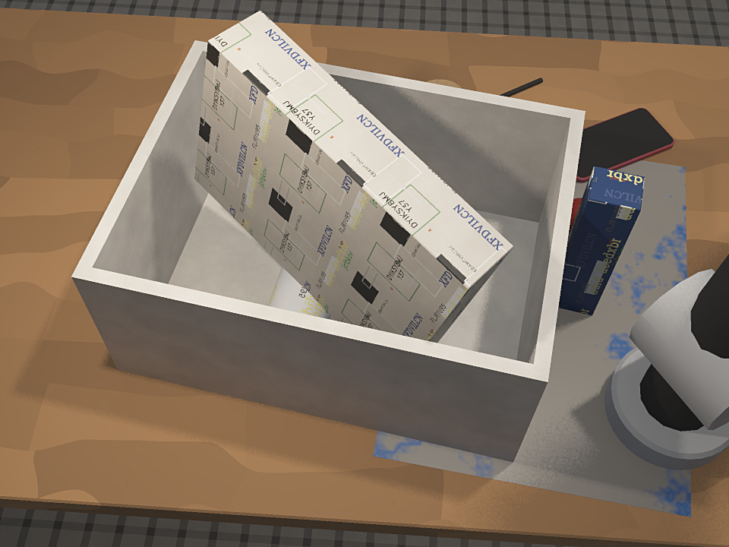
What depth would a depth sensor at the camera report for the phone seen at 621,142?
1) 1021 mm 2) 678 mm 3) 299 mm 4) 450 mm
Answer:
1
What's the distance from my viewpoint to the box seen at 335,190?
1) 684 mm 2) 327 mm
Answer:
1
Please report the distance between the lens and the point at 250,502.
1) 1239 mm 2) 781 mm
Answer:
2
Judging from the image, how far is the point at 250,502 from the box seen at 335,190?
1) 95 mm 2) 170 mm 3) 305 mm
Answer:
3
